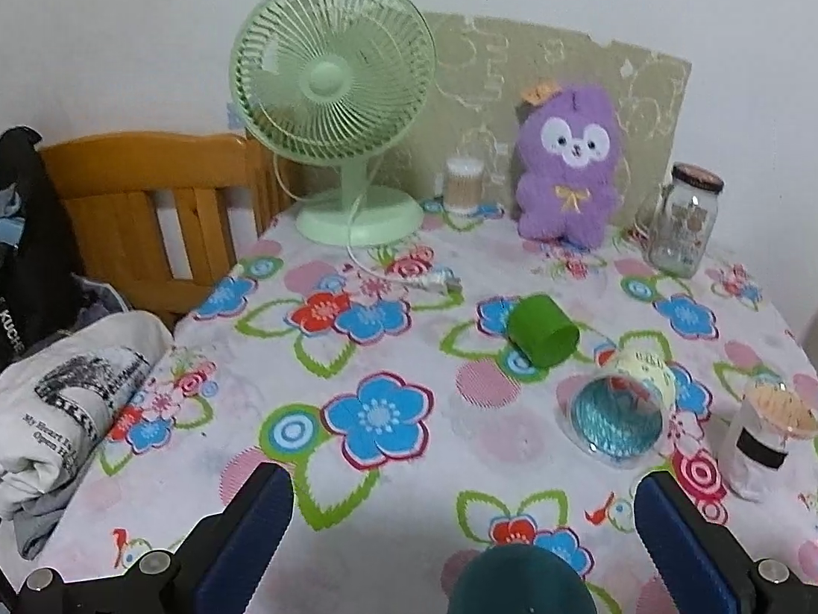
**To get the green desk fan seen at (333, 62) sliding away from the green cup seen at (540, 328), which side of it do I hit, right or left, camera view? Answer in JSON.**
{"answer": "right"}

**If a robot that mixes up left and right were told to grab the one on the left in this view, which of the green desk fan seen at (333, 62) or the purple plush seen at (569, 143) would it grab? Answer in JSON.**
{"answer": "the purple plush"}

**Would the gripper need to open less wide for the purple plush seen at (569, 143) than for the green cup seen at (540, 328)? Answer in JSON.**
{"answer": "no"}

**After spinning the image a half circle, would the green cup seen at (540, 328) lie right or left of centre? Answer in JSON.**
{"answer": "left"}

